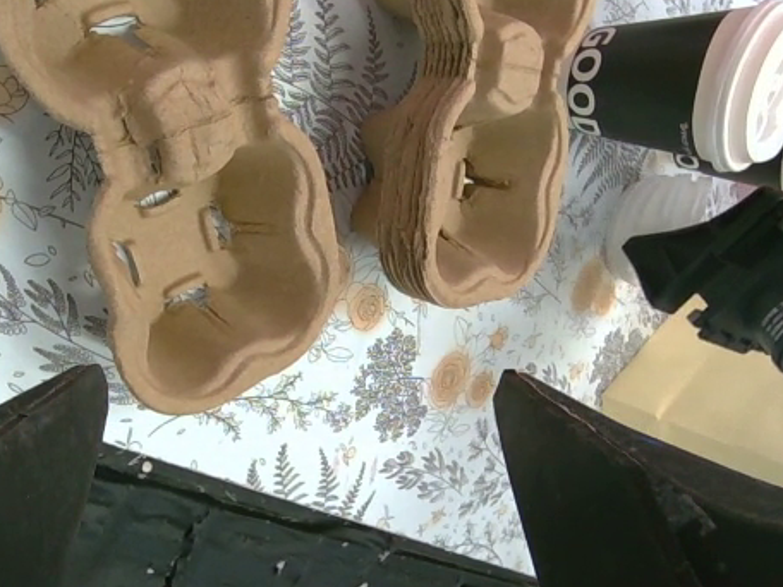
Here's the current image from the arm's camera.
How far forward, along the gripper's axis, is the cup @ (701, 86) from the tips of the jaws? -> Approx. 23.5 cm.
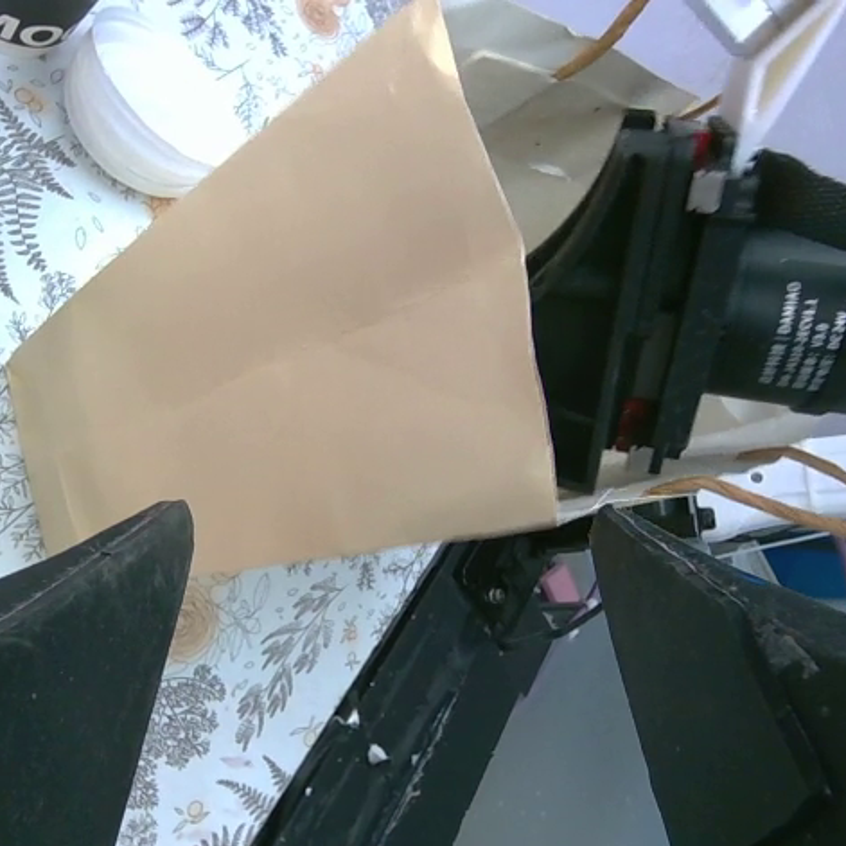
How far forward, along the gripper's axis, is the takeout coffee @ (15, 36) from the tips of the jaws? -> Approx. 28.4 cm.
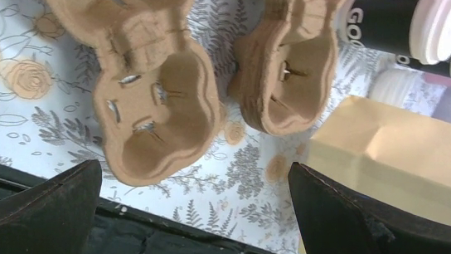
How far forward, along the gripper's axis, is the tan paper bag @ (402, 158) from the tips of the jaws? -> Approx. 9.9 cm.
